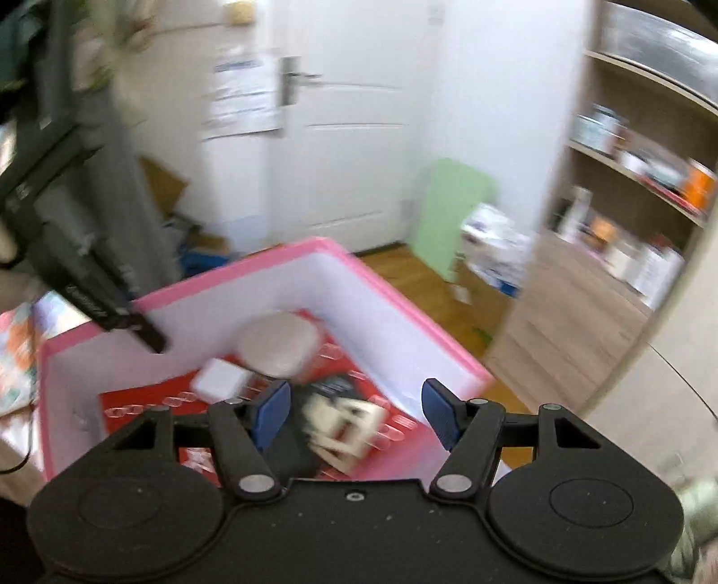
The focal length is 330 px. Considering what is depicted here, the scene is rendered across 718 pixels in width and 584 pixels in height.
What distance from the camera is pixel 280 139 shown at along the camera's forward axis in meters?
1.148

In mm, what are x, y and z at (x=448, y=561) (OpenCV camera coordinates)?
(14, 38, 38)

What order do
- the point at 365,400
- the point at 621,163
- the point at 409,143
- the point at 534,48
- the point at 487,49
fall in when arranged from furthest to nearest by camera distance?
1. the point at 409,143
2. the point at 487,49
3. the point at 534,48
4. the point at 621,163
5. the point at 365,400

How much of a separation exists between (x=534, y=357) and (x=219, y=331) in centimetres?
107.6

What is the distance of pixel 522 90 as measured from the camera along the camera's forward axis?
1.000 metres

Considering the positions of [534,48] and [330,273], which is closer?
[330,273]

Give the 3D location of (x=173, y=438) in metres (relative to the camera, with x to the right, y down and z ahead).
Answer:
(-0.044, 0.031, 0.068)

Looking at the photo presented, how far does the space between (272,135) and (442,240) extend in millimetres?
961

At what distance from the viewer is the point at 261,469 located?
6.1 cm

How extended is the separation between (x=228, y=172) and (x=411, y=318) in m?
1.127

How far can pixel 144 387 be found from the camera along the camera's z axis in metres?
0.271

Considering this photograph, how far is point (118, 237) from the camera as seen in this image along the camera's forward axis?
683 millimetres

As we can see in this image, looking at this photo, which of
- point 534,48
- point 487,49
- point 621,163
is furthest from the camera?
point 487,49

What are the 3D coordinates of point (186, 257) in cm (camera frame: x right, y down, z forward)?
(-58.6, -18.1, 105.0)

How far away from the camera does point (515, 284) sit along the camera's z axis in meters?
1.207

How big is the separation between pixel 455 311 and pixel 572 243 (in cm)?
68.7

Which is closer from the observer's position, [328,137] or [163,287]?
[163,287]

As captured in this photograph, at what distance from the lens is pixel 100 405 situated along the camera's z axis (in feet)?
0.769

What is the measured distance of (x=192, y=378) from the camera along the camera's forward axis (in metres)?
0.300

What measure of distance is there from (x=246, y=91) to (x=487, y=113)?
989 mm

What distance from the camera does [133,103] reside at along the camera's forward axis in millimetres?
625

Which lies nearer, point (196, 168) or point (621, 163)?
point (621, 163)

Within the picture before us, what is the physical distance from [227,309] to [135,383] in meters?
0.121
